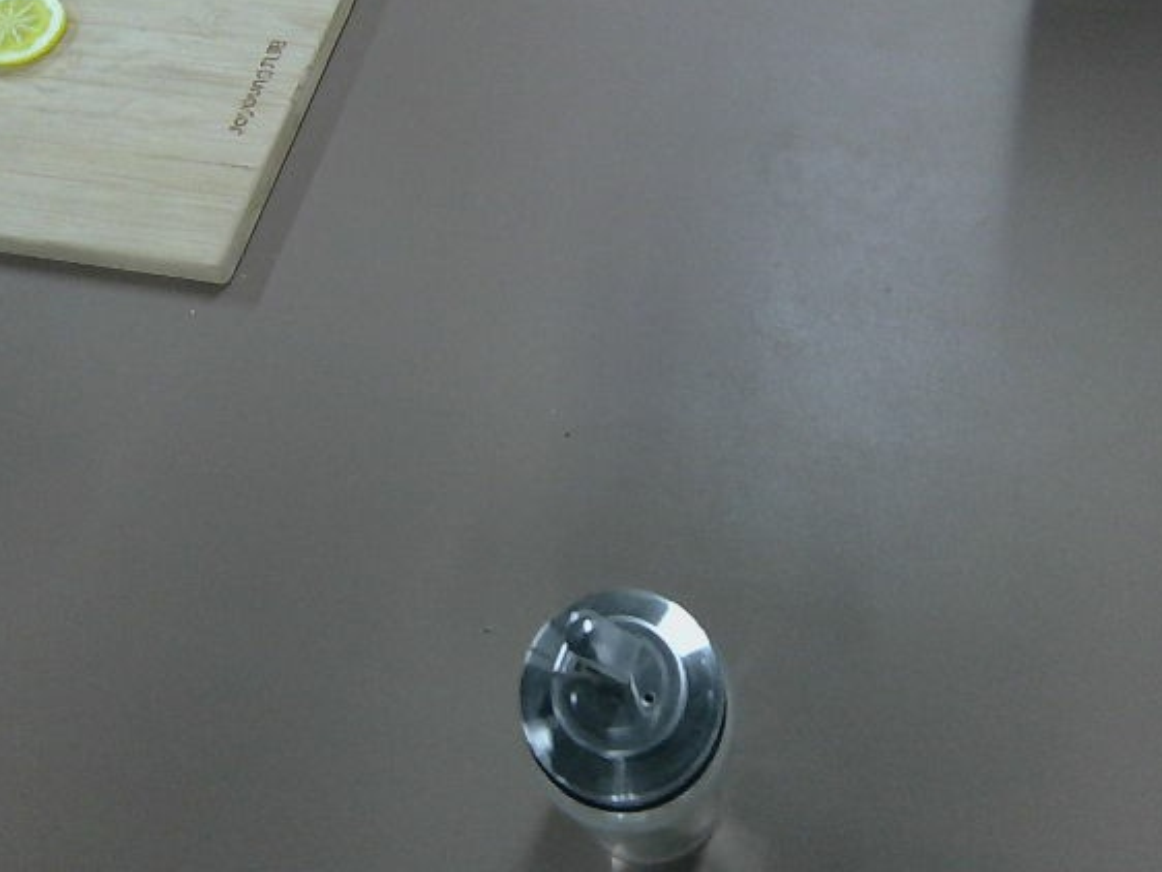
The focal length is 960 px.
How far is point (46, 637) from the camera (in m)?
0.42
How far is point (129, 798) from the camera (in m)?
0.39
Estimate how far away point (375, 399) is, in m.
0.46
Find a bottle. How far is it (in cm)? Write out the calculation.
Position in the image: (582, 691)
Edge pixels: (528, 740), (729, 714)
Span in the image = sqrt((729 - 528)^2 + (740 - 714)^2) = 203 px
Actual span ≈ 4.9 cm
Depth = focal length * actual span / span in the image = 960 * 4.9 / 203 = 23.2 cm
